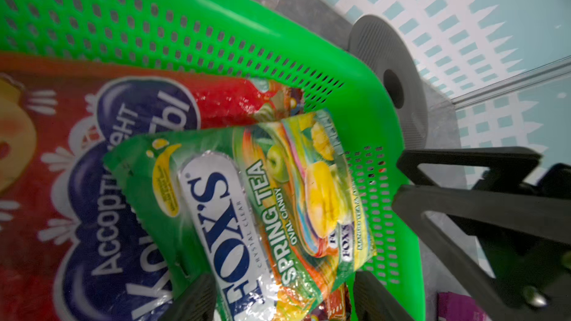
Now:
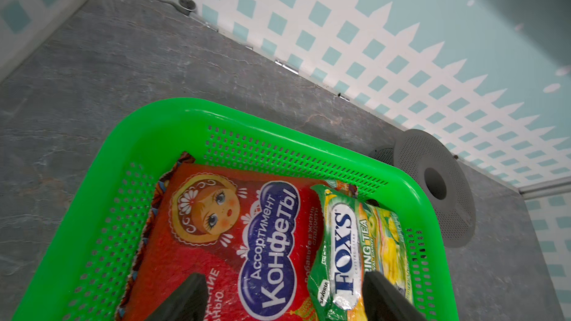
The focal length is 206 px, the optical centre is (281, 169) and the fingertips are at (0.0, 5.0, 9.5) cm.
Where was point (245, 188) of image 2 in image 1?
[51, 92]
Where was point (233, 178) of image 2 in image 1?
[13, 71]
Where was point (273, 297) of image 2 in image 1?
[160, 292]
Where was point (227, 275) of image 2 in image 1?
[11, 292]
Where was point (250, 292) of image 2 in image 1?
[95, 303]
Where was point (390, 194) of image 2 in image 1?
[343, 97]
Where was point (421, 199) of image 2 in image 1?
[382, 99]
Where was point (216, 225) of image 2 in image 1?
out of view
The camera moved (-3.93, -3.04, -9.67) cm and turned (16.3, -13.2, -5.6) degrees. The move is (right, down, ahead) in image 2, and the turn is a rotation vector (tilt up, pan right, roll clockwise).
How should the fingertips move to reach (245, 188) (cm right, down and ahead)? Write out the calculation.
Match in image 1: (51, 92)
Lens distortion: small
Corrected for the turn = (51, 92) rotated by (-16.3, 13.2, 5.6) degrees = (151, 147)
Parallax in x = 151 - 245 = -94 px
Pixels from centre = 151 - 281 = -130 px
Depth = (focal length · move right - pixels from centre · move ahead) / parallax = (206 · (-3.93) - (-130) · (-9.67)) / (-94) = (-809.58 - 1257.1) / (-94) = -2066.68 / (-94) = 22.0 cm
Right of the camera = (x - centre x) · depth / focal length = (245 - 281) · 22.0 / 206 = -3.8 cm
Down from the camera = (y - centre y) · depth / focal length = (188 - 169) · 22.0 / 206 = 2.0 cm
From the fingertips = (right, down, depth) - fingertips = (-3.8, 2.0, 22.0) - (0.0, 5.0, 9.5) = (-3.8, -3.0, 12.5) cm
Between the fingers? no
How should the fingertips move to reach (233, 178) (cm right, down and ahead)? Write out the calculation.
Match in image 1: (13, 71)
Lens distortion: small
Corrected for the turn = (13, 71) rotated by (-16.3, 13.2, 5.6) degrees = (132, 132)
Parallax in x = 132 - 233 = -101 px
Pixels from centre = 132 - 281 = -149 px
Depth = (focal length · move right - pixels from centre · move ahead) / parallax = (206 · (-3.93) - (-149) · (-9.67)) / (-101) = (-809.58 - 1440.83) / (-101) = -2250.41 / (-101) = 22.3 cm
Right of the camera = (x - centre x) · depth / focal length = (233 - 281) · 22.3 / 206 = -5.2 cm
Down from the camera = (y - centre y) · depth / focal length = (178 - 169) · 22.3 / 206 = 1.0 cm
From the fingertips = (right, down, depth) - fingertips = (-5.2, 1.0, 22.3) - (0.0, 5.0, 9.5) = (-5.2, -4.0, 12.8) cm
Between the fingers? no
